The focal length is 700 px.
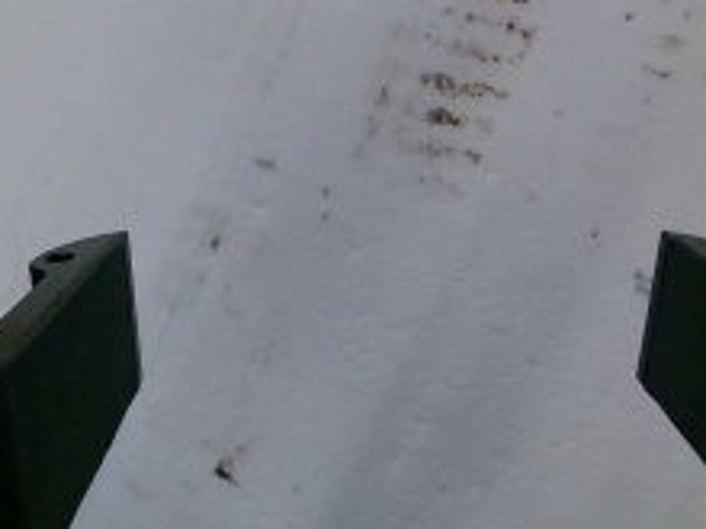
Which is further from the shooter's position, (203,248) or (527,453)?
(203,248)

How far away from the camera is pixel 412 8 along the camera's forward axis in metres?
0.232

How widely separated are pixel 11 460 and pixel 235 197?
0.565 feet

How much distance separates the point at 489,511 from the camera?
8.33 inches

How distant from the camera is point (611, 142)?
0.707 ft

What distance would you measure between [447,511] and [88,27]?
0.212m

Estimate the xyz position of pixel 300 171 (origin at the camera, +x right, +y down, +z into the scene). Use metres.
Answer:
(-0.018, -0.031, 0.233)

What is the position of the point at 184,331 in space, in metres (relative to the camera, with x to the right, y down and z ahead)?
(-0.057, 0.023, 0.236)

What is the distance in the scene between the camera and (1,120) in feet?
0.848

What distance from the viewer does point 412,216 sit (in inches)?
8.84

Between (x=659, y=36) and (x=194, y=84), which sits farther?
(x=194, y=84)

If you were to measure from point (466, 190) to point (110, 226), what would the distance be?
0.125 meters

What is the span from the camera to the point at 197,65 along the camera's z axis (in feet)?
0.803

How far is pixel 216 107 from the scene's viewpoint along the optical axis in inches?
9.51

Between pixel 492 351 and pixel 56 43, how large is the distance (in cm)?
19.4

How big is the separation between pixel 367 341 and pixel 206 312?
56mm

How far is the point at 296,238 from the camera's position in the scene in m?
0.231

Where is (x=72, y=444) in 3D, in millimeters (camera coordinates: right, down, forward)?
(-34, 22, 83)

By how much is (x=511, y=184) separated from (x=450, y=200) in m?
0.019

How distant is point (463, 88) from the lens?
22.6 centimetres
